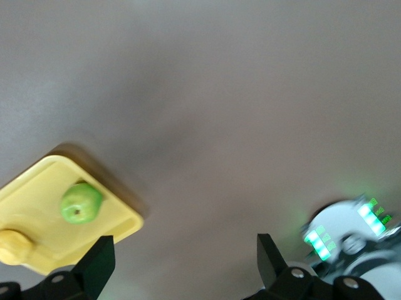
**Question:** Which direction and how far sideways to align the fingertips with the apple seen at (79, 203) in centimeters?
**Answer:** 22.9cm to the left

**Question:** Determine if the end effector, advanced 80cm along its pointing direction, would still be short of the apple seen at (79, 203).
**Answer:** nope

